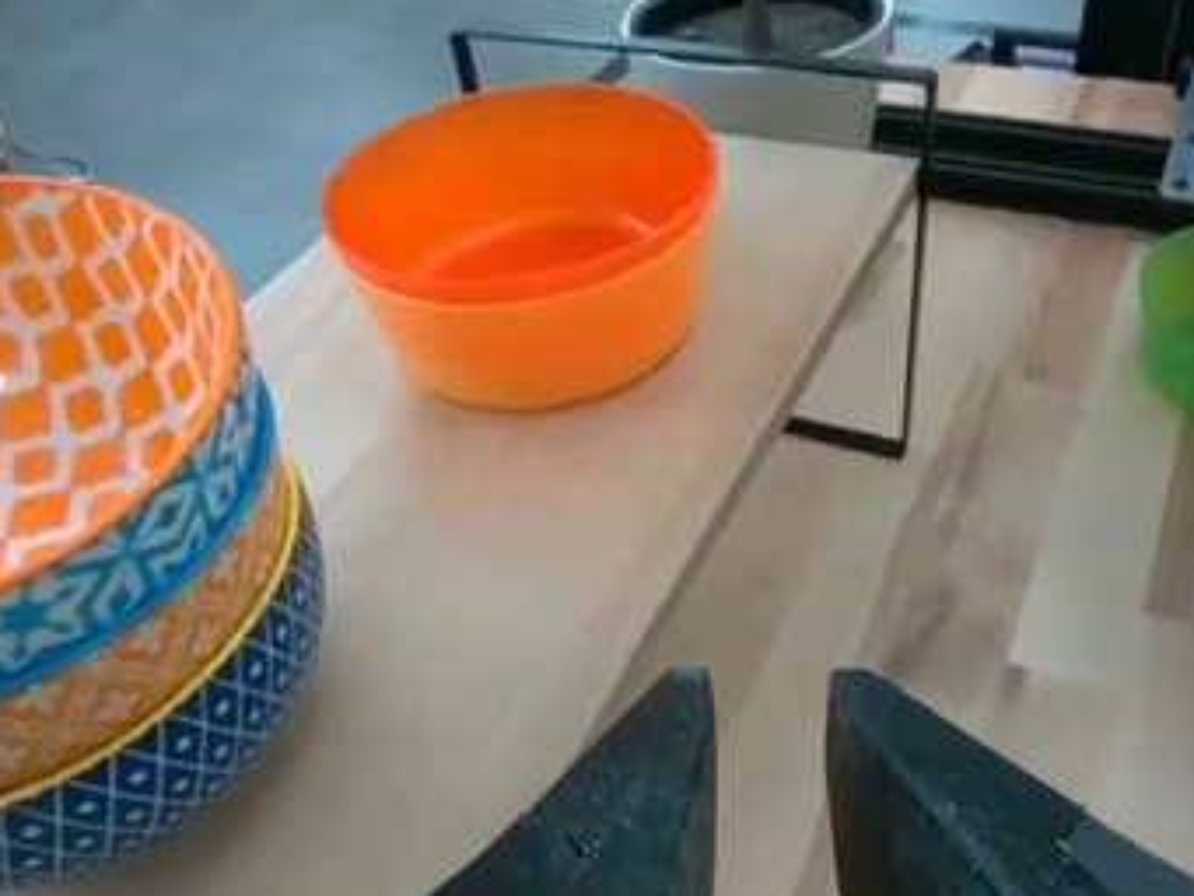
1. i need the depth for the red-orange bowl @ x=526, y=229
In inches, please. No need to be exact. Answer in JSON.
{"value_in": 15}
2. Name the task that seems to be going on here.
Possibly picking up or stacking bowls
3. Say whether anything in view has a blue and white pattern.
Yes, it does.
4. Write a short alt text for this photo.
A gripper points toward a wooden shelf holding a plain orange bowl and a stack of colorful patterned bowls.
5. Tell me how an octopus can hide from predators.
An octopus can change its skin color and texture to blend in with its surroundings.
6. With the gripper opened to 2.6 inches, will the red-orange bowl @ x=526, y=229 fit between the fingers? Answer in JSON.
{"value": false}
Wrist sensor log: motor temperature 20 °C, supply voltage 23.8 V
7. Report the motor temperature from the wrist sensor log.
20 °C
